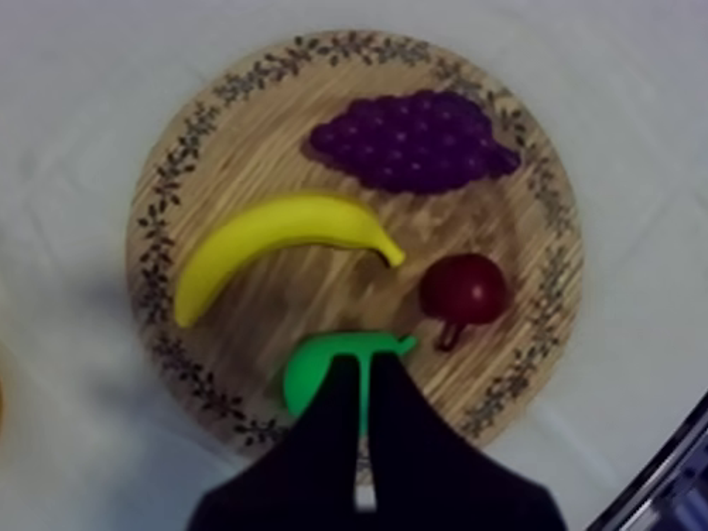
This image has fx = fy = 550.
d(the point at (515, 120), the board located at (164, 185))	0.270 metres
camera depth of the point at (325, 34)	0.397 metres
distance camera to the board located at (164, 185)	0.383 metres
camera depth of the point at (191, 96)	0.395 metres
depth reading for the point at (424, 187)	0.378 metres
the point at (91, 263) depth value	0.388 metres
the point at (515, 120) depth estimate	0.402 metres
